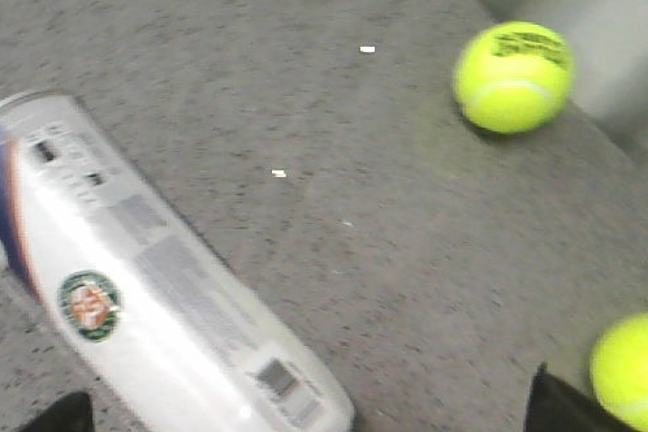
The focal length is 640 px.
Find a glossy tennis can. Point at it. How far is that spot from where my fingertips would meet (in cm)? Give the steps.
Where the fingertips would meet: at (316, 431), depth ≈ 11.7 cm
Glossy tennis can: at (207, 367), depth ≈ 25.6 cm
Ahead = object depth - fingertip depth = 25.6 - 11.7 = 13.9 cm
Right of the fingertips ≈ -4.0 cm
Down from the fingertips ≈ 1.3 cm
Straight-line distance = sqrt(ahead^2 + right^2 + down^2) = sqrt(13.9^2 + (-4.0)^2 + 1.3^2) = 14.5 cm
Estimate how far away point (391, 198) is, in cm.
39.5
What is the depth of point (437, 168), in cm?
41.1
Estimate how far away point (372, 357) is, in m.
0.35
